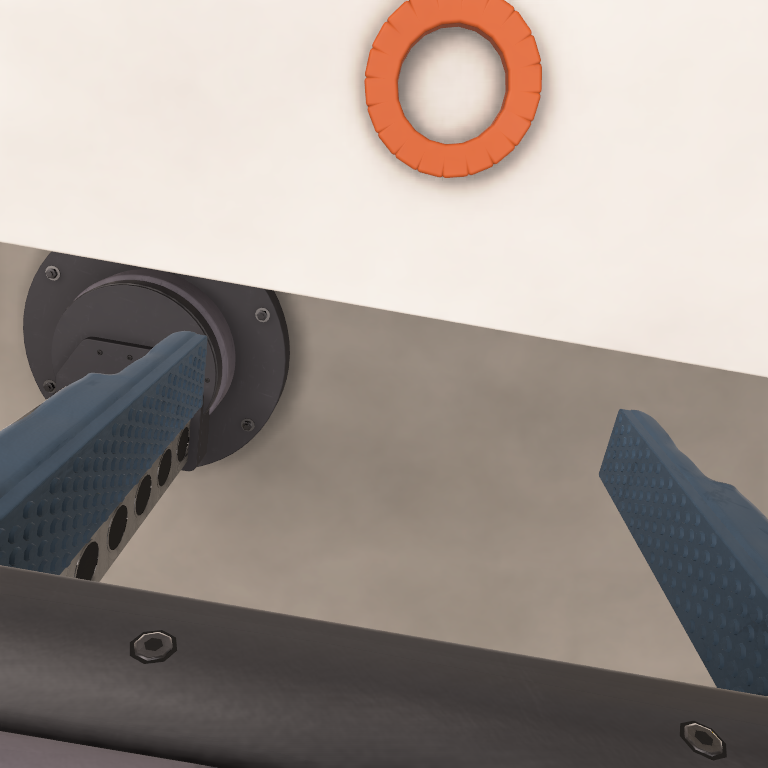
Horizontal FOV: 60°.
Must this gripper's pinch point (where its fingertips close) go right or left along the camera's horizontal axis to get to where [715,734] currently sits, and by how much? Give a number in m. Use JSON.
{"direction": "right", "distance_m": 0.028}

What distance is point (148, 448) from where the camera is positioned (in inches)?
6.49

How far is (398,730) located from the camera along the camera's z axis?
64 millimetres

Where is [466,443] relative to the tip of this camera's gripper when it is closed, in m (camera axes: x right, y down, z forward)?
(0.153, 0.108, 1.069)

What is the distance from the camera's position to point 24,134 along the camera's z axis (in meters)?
0.36

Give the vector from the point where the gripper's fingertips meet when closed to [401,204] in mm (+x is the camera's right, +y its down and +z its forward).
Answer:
(2, -108, 161)

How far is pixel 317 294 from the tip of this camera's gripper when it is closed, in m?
0.20

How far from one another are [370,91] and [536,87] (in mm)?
84

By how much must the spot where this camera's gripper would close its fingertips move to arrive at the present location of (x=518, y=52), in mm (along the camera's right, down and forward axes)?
(60, -173, 120)

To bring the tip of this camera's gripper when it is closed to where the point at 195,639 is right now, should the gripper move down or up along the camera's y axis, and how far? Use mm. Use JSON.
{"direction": "down", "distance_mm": 20}

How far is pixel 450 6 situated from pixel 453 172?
0.08m

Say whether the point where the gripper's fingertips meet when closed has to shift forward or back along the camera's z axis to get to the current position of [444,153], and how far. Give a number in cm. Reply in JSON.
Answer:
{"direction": "forward", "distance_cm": 13.7}

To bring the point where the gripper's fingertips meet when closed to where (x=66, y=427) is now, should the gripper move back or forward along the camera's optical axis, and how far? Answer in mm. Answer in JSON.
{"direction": "back", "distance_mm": 77}

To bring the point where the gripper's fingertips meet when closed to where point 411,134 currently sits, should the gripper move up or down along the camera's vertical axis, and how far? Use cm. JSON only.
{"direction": "up", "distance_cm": 13.7}

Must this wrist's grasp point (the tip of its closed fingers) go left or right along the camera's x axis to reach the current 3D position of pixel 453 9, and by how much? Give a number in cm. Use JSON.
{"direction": "right", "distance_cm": 2.7}

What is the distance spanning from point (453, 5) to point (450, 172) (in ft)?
0.26

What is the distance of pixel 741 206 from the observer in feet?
1.19

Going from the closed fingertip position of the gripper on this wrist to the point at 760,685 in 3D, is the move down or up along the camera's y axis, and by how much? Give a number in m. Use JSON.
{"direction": "down", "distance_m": 0.045}

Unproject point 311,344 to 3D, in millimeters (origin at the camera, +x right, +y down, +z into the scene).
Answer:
(-135, -73, 1224)

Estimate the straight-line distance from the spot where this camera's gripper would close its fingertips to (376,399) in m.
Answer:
1.05
